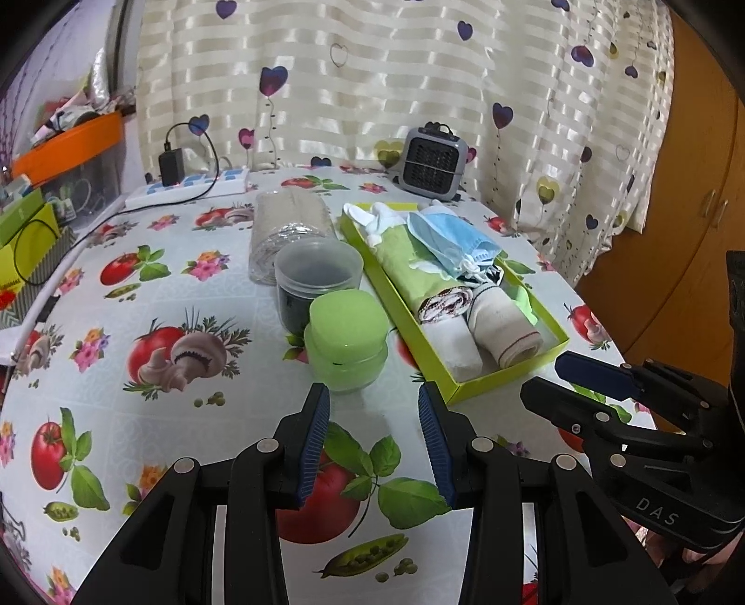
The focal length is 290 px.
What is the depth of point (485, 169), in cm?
61.7
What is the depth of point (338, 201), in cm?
44.6
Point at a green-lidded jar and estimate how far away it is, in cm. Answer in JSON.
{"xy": [348, 328], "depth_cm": 17.2}
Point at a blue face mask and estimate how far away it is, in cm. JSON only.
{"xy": [461, 248], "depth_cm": 22.2}
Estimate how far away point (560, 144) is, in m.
0.513
